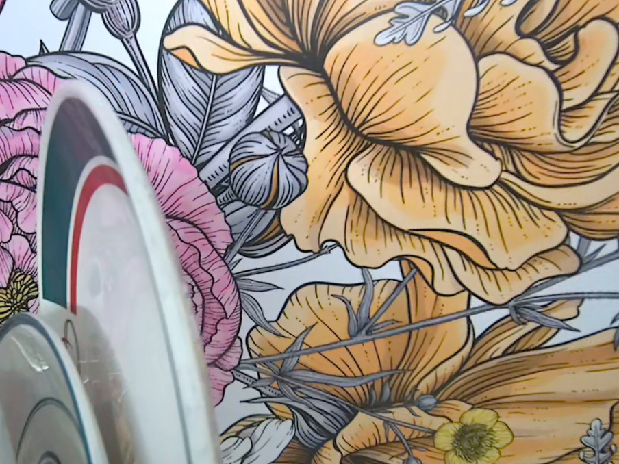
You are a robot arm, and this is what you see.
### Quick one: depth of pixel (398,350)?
It's 0.365 m away.

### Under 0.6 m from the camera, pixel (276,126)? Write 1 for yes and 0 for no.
1

